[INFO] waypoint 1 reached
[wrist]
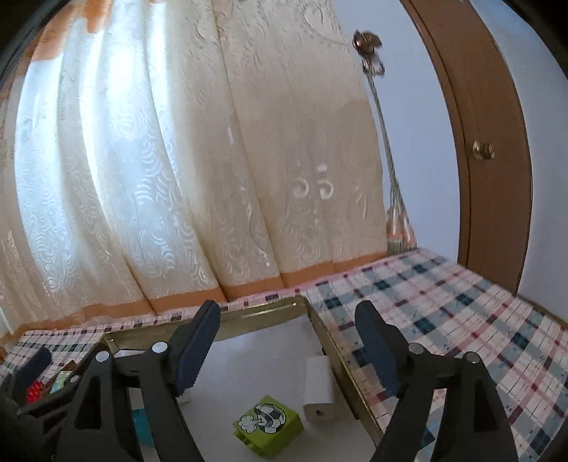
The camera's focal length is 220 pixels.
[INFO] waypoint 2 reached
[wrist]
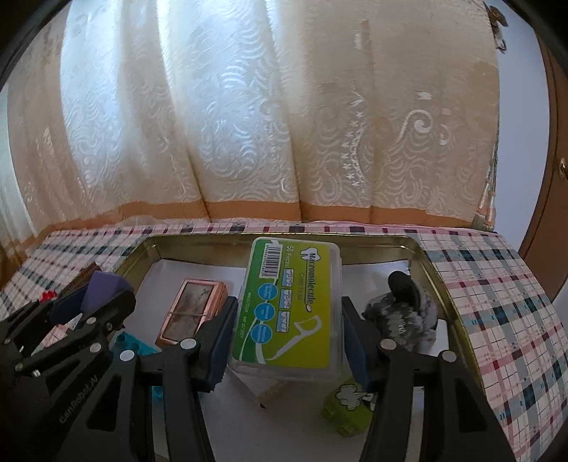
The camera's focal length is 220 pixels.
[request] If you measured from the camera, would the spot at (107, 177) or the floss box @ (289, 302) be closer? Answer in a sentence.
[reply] Of the two, the spot at (107, 177) and the floss box @ (289, 302), the one nearest the camera is the floss box @ (289, 302).
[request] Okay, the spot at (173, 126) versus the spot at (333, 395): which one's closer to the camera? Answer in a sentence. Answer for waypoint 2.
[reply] For the spot at (173, 126) versus the spot at (333, 395), closer to the camera is the spot at (333, 395).
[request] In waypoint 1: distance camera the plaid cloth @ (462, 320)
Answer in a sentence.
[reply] The plaid cloth @ (462, 320) has a depth from the camera of 7.4 inches.
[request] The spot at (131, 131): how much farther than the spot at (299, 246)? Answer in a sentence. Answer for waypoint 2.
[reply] Seen from the camera, the spot at (131, 131) lies further off than the spot at (299, 246) by about 4.8 inches.
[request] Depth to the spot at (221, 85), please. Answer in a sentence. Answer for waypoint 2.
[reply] The z-distance from the camera to the spot at (221, 85) is 7.8 inches.
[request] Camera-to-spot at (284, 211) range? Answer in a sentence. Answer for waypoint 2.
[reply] The camera depth at the spot at (284, 211) is 12.3 inches.
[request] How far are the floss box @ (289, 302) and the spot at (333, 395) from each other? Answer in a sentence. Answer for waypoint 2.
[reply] A straight line from the floss box @ (289, 302) to the spot at (333, 395) would be 2.3 inches long.
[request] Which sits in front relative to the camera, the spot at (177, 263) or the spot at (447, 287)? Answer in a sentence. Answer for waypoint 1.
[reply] Of the spot at (177, 263) and the spot at (447, 287), the one in front from the camera's view is the spot at (447, 287).
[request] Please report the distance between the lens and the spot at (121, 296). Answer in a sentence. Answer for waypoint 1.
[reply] In camera coordinates, the spot at (121, 296) has a depth of 12.3 inches.
